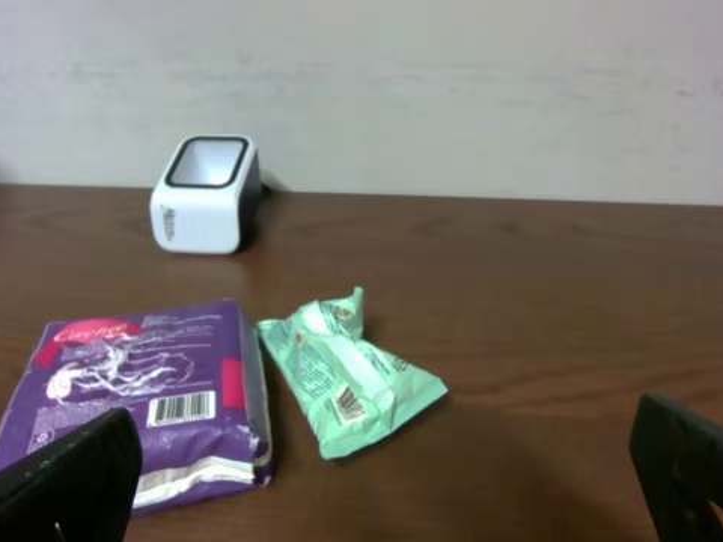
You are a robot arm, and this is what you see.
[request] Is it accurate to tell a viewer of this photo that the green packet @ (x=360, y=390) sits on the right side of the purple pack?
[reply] Yes
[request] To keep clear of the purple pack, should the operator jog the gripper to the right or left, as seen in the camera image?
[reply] Right
